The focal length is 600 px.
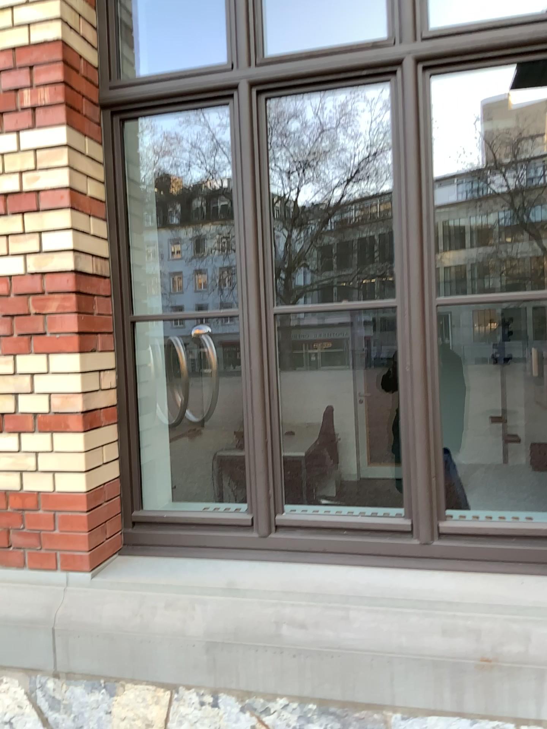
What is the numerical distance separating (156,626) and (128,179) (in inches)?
67.6

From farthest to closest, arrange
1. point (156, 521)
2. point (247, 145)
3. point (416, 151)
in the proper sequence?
point (156, 521) → point (247, 145) → point (416, 151)

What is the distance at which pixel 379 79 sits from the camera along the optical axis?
2.07 m

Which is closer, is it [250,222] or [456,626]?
[456,626]

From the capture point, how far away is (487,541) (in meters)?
2.02

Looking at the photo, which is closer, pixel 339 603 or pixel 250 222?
pixel 339 603

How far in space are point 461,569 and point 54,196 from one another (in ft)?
6.05

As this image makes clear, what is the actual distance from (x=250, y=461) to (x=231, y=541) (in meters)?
0.31

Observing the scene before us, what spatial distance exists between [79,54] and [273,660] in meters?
2.17

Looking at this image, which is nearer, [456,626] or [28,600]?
[456,626]

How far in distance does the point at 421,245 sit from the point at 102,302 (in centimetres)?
113

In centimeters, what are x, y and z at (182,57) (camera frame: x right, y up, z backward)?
(-61, 205, -412)

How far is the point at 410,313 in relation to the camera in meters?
2.04

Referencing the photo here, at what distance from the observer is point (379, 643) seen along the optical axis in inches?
70.3

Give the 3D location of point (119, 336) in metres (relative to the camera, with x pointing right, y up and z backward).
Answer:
(-0.59, 0.08, -2.34)

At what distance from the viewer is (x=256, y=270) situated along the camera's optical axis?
2.16m

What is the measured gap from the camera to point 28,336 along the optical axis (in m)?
2.12

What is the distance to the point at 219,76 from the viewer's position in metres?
2.16

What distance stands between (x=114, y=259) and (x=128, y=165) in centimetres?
46

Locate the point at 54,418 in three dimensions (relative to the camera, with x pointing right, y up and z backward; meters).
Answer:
(-0.76, -0.22, -2.11)

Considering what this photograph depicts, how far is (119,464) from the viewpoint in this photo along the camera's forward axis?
2.30 m

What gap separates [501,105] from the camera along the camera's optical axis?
10.7ft

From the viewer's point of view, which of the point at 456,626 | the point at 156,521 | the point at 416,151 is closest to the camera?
the point at 456,626
